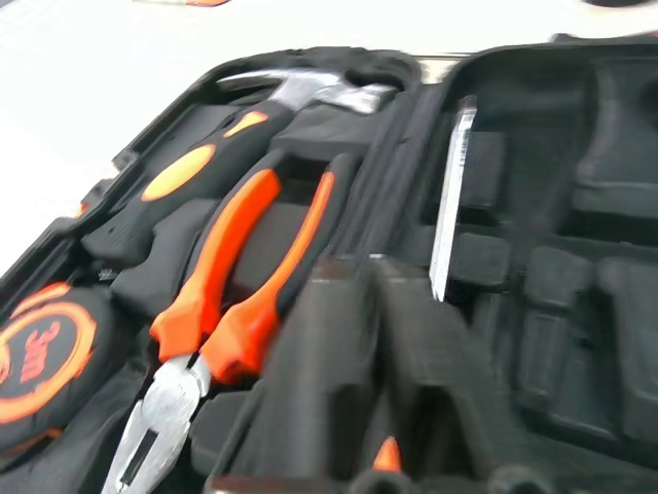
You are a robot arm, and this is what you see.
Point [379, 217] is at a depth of 140 mm.
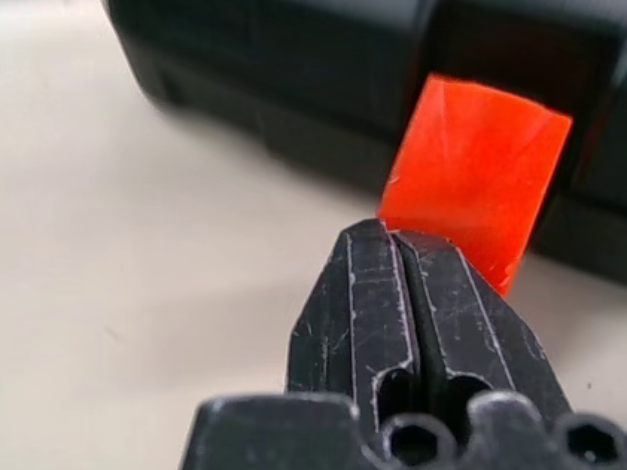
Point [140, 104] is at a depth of 184 mm.
